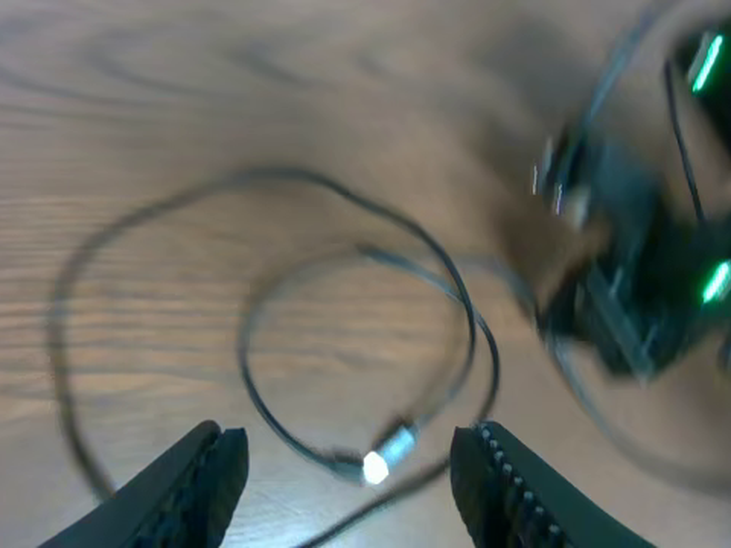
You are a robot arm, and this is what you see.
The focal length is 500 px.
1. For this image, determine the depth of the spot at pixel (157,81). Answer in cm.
36 cm
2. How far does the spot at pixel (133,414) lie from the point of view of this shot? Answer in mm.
304 mm
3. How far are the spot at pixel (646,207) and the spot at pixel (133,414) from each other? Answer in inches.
13 in
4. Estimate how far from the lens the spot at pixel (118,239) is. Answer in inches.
13 in
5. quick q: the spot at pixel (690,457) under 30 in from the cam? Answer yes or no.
Yes
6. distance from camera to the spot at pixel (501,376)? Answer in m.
0.37 m
